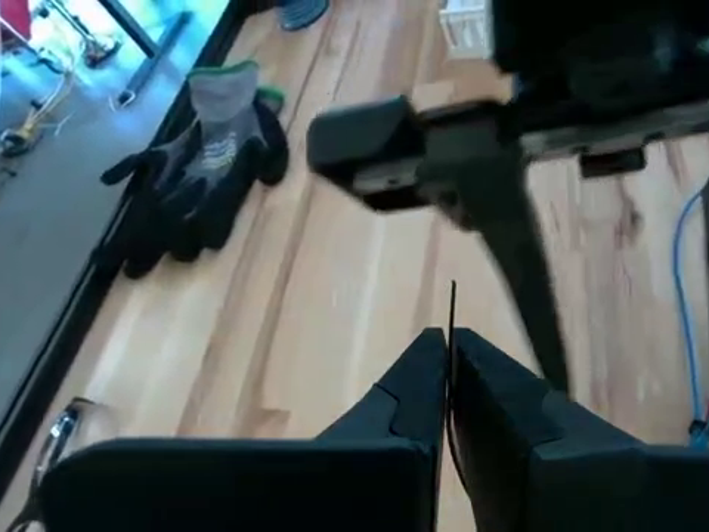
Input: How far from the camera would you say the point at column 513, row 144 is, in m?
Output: 0.144 meters
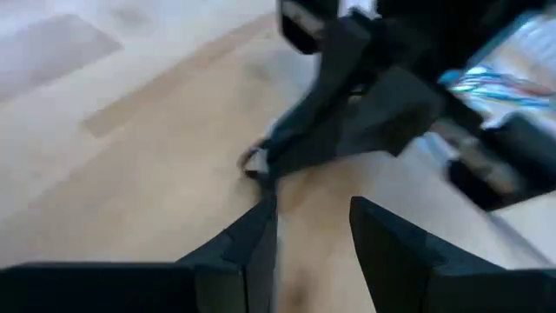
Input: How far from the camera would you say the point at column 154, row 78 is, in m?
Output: 0.171 meters
